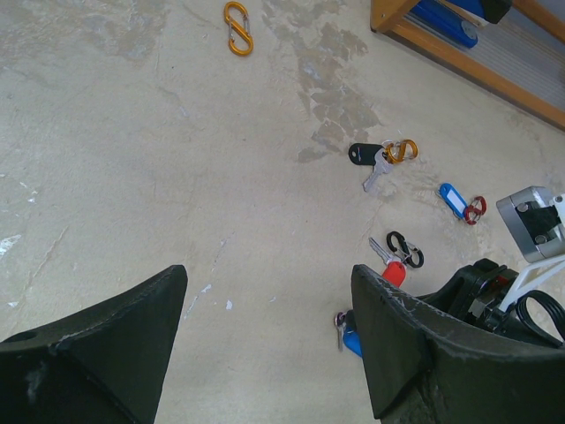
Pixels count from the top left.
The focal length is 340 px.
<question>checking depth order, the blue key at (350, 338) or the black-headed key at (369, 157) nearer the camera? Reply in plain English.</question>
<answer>Of the blue key at (350, 338) and the black-headed key at (369, 157), the one in front from the camera's view is the blue key.</answer>
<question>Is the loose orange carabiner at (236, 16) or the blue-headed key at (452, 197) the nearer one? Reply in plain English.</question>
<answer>Of the loose orange carabiner at (236, 16) and the blue-headed key at (452, 197), nearest the camera position is the loose orange carabiner.</answer>
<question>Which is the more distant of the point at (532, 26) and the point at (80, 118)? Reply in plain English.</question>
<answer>Measured from the camera, the farther of the point at (532, 26) and the point at (80, 118) is the point at (532, 26).</answer>
